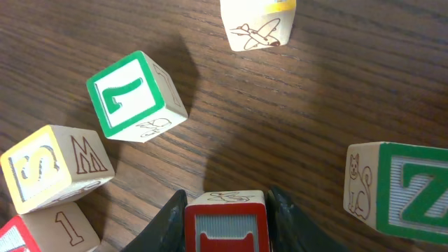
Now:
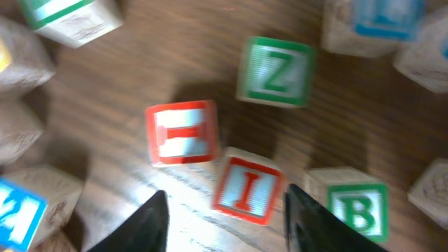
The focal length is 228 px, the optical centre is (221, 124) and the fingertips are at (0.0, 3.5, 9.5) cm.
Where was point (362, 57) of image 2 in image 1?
out of view
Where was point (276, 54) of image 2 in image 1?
[423, 170]
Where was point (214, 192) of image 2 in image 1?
out of view
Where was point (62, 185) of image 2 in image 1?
out of view
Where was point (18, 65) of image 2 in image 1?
[78, 182]
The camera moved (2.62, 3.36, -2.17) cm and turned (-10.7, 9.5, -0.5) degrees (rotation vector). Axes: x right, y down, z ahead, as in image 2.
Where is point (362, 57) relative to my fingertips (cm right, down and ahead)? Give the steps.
In image 1: out of view, so can't triangulate
Estimated depth ≈ 13.7 cm
Right of the camera = (x − centre x) × depth / focal length = (362 − 221) × 13.7 / 228 = 8.5 cm
Down from the camera = (y − centre y) × depth / focal length = (57 − 124) × 13.7 / 228 = -4.0 cm
From the fingertips = (right, down, depth) − fingertips = (8.5, -4.0, 13.7) − (0.0, 3.5, 9.5) = (8.5, -7.5, 4.2) cm
Between the fingers? no
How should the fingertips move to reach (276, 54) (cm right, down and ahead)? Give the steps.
In image 1: (423, 170)
Lens distortion: small
Corrected for the turn = (423, 170) rotated by (10.7, -9.5, 0.5) degrees = (361, 125)
Parallax in x = 361 − 276 = 85 px
Pixels from centre = 361 − 221 = 140 px
Depth = (focal length × move right − pixels from centre × move ahead) / parallax = (228 × 2.62 − 140 × (-2.17)) / 85 = (597.36 − (-303.8)) / 85 = 901.16 / 85 = 10.6 cm
Right of the camera = (x − centre x) × depth / focal length = (276 − 221) × 10.6 / 228 = 2.6 cm
Down from the camera = (y − centre y) × depth / focal length = (54 − 124) × 10.6 / 228 = -3.3 cm
From the fingertips = (right, down, depth) − fingertips = (2.6, -3.3, 10.6) − (0.0, 3.5, 9.5) = (2.6, -6.8, 1.1) cm
Between the fingers? no
